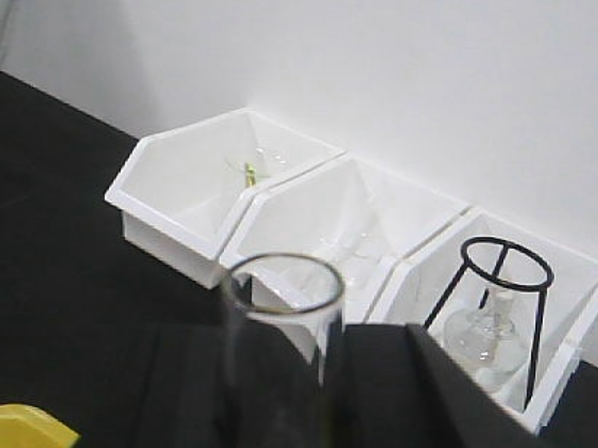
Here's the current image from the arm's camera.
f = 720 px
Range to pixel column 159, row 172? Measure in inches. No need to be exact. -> About 32 inches from the camera.
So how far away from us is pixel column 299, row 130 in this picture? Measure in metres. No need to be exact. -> Maybe 0.89 metres.
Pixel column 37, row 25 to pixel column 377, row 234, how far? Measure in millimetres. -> Around 638 millimetres, point to point.
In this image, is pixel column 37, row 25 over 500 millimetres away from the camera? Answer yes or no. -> Yes.
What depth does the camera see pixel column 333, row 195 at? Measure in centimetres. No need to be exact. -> Somewhere near 82 centimetres.
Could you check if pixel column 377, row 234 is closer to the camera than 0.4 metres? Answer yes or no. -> No.
